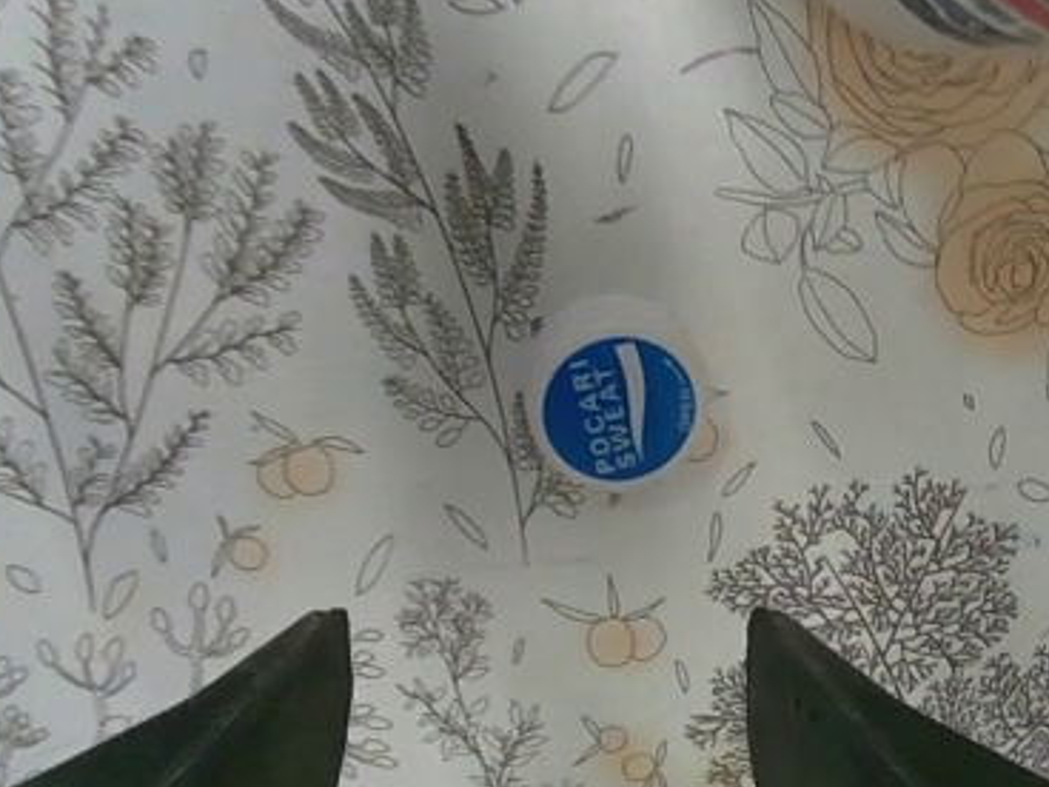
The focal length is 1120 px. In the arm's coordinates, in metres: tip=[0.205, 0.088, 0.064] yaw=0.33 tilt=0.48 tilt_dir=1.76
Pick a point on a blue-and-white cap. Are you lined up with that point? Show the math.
Blue-and-white cap: at (617, 403)
Spot straight below the gripper: (526, 471)
Offset right in the image: about 0.014 m
Offset up in the image: about 0.017 m
Image right, in the arm's axes = (cos(yaw), sin(yaw)) = (cos(0.33), sin(0.33)) = (0.946, 0.324)
Image up, in the arm's axes = (-sin(yaw), cos(yaw)) = (-0.324, 0.946)
Move = offset right * image right + offset up * image up = 0.014 * (0.946, 0.324) + 0.017 * (-0.324, 0.946) = (0.008, 0.021) m
Target = tip + move = (0.205, 0.088) + (0.008, 0.021) = (0.213, 0.109) m
Length of the move = sqrt(0.008^2 + 0.021^2) = 0.022 m
Lined up (within 0.02 m)? 0.022 >= 0.02, so no
